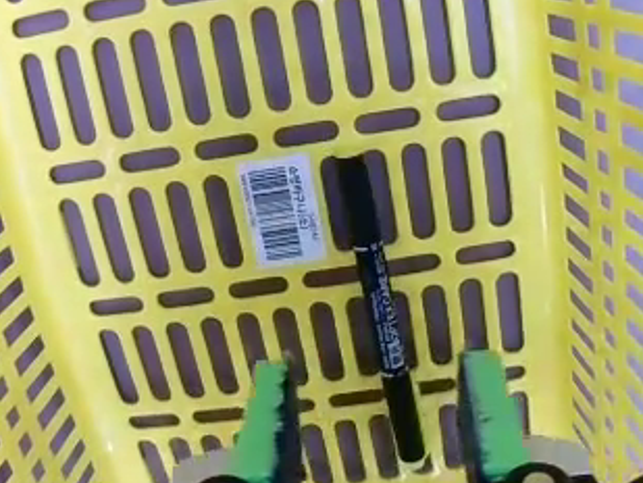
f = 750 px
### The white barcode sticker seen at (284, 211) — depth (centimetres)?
26.0

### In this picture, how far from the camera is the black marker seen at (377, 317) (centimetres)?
26.3

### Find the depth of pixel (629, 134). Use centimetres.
18.4

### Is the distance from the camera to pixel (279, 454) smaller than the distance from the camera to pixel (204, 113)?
yes

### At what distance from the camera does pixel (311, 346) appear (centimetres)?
28.3

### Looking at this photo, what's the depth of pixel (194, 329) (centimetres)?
28.2

